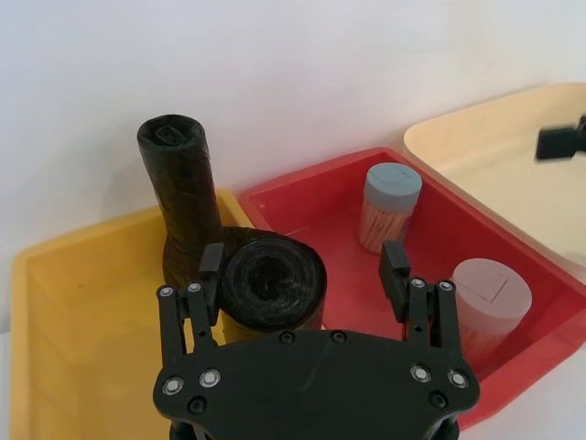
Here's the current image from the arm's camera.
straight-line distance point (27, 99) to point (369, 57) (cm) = 28.2
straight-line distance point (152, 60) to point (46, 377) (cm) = 22.5
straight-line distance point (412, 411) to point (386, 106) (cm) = 35.1
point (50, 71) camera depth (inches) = 8.7
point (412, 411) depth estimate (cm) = 10.4
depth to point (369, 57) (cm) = 34.6
